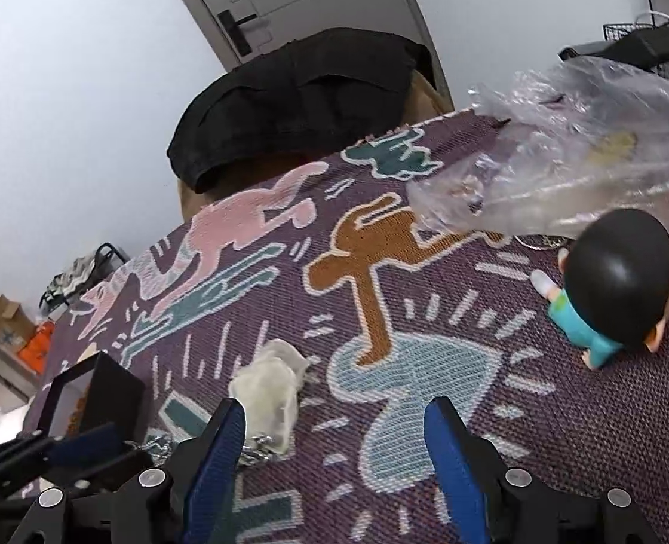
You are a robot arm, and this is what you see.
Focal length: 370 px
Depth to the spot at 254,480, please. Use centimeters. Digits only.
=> 20.9
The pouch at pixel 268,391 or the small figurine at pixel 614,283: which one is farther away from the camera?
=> pouch
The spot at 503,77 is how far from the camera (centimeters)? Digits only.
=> 103.3
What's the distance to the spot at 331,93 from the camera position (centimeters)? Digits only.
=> 56.6
